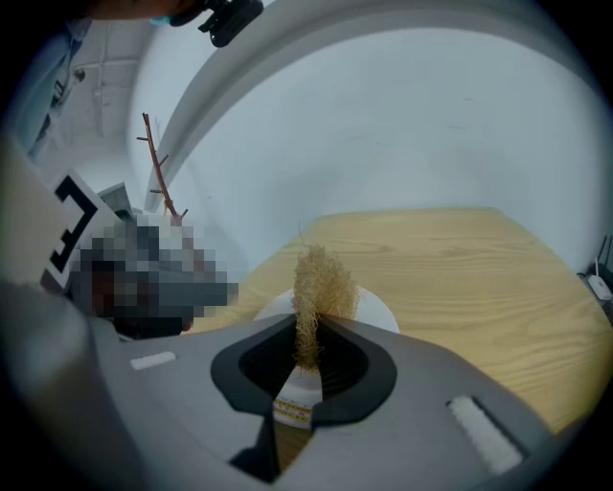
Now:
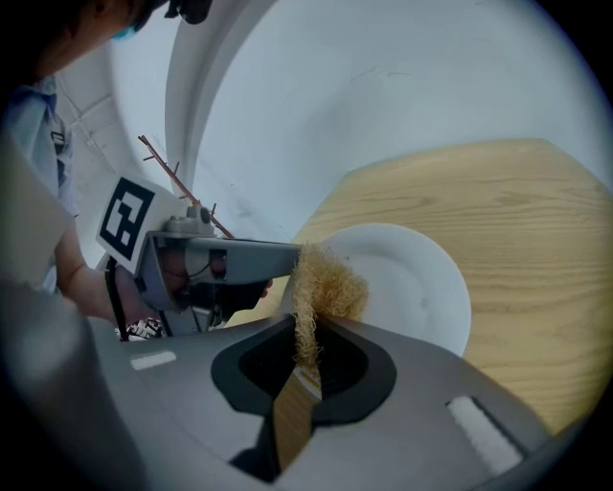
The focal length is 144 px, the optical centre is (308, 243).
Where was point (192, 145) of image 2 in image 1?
[186, 144]
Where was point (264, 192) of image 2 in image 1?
[240, 213]
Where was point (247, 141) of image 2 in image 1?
[240, 162]
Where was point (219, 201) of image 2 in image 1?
[191, 209]
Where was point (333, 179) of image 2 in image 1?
[308, 219]
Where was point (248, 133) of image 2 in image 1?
[244, 155]
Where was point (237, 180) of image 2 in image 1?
[216, 194]
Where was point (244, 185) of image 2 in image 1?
[222, 201]
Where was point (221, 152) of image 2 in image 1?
[212, 163]
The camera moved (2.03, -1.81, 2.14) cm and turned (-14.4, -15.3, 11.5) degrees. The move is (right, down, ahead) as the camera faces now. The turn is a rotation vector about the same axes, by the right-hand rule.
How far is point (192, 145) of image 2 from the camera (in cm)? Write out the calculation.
Same point in image 1: (186, 144)
Lens distortion: too large to triangulate
Estimated depth ≈ 67.7 cm
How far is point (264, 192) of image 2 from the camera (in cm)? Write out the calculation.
Same point in image 1: (240, 213)
Lens distortion: small
With the camera's turn undone = (240, 213) rotated by (14.4, 15.3, -11.5) degrees = (271, 188)
Parallax in x = 271 − 264 = 7 px, too small to triangulate
Estimated depth ≈ 72.2 cm
